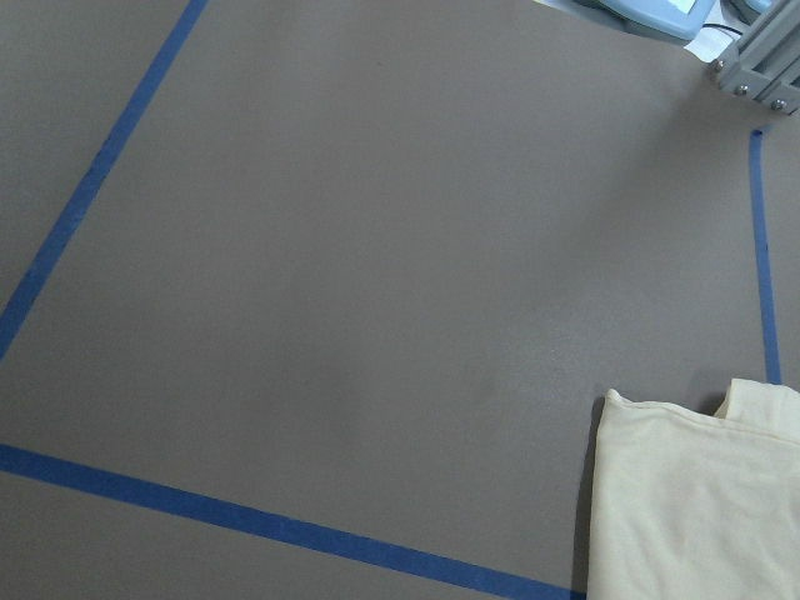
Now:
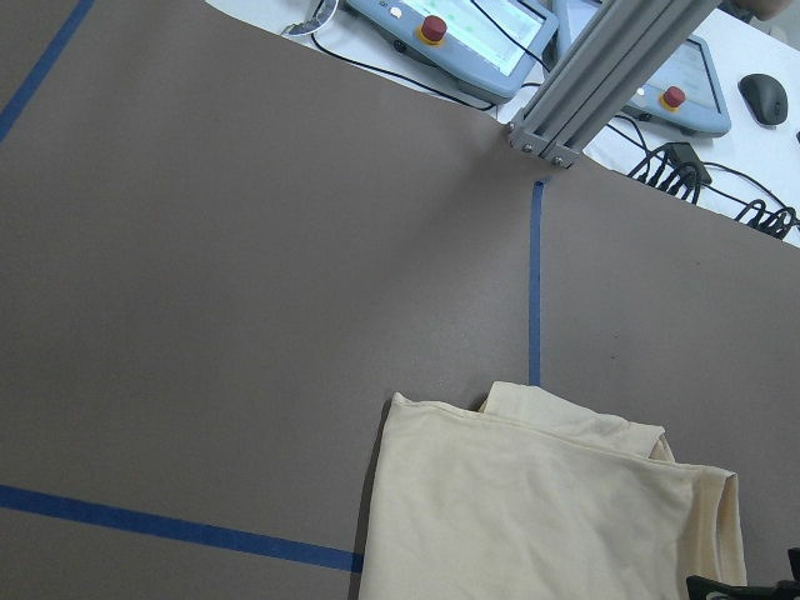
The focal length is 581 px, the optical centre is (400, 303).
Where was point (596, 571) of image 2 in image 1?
out of view
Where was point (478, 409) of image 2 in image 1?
[713, 413]
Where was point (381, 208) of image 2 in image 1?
[573, 162]
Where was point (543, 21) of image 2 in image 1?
out of view
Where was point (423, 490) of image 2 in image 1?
[652, 514]
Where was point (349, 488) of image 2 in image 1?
[562, 507]
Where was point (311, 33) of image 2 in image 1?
out of view
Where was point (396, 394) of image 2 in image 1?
[611, 391]
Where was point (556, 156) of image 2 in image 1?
[778, 99]
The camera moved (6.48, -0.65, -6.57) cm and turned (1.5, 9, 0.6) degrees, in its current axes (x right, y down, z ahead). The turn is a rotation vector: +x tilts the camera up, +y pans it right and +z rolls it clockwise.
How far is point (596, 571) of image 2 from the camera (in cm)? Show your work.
Same point in image 1: out of view, so can't triangulate
Depth by eye ≈ 37.9 cm
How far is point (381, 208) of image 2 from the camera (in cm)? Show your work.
Same point in image 1: (573, 162)
Lens distortion: small
Without the rotation = (573, 162) rotated by (-1.5, -9, -0.6) degrees = (475, 181)
Shift in x = 475 − 381 = 94 px
Pixels from centre = 475 − 400 = 75 px
Depth = (focal length × move right − pixels from centre × move ahead) / shift = (581 × 6.48 − 75 × (-6.57)) / 94 = (3764.88 − (-492.75)) / 94 = 4257.63 / 94 = 45.3 cm
